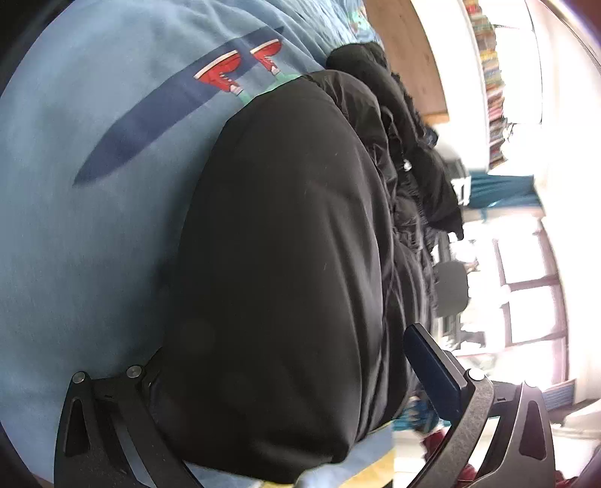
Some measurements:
**Question:** Give me the depth of the surface at (455, 246). (Unit: feet) Number only.
**Answer:** 6.5

**Question:** I'm trying to figure out if the surface at (178, 146) or the surface at (451, 122) is closer to the camera. Which?
**Answer:** surface at (178, 146)

**Question:** Quick one: depth of the surface at (496, 178)? (Unit: feet) Number only.
**Answer:** 5.6

**Question:** What is the true 3D distance from the surface at (451, 122) to the surface at (486, 238)? (Unit: feet) Number only.
**Answer:** 4.0

**Question:** quick check: the surface at (497, 268) or the surface at (174, 182) closer to cam?
**Answer:** surface at (174, 182)

**Question:** I'm checking: the surface at (486, 238) further than 3 feet from the camera? True or false?
**Answer:** true

**Question:** What's the 3D distance the surface at (496, 178) to the surface at (497, 268)? (Unit: feet) Number only.
**Answer:** 3.1

